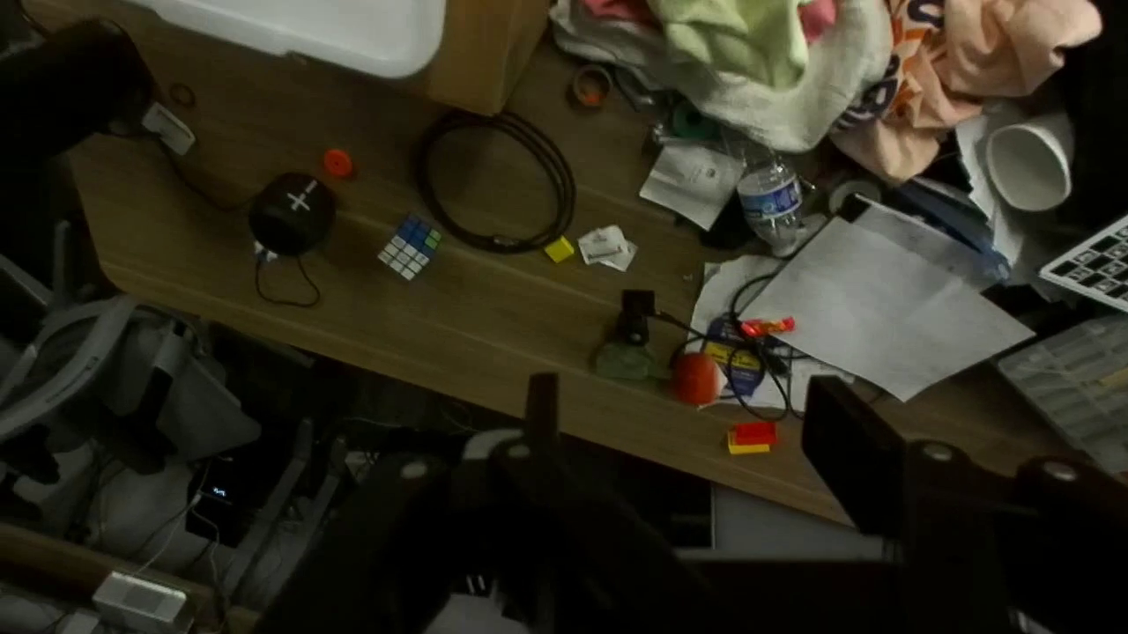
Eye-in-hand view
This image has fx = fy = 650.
the black round speaker or the orange ball nearer camera = the black round speaker
shallower of the pale green towel and the puzzle cube = the pale green towel
the puzzle cube width (real) = 6.0 cm
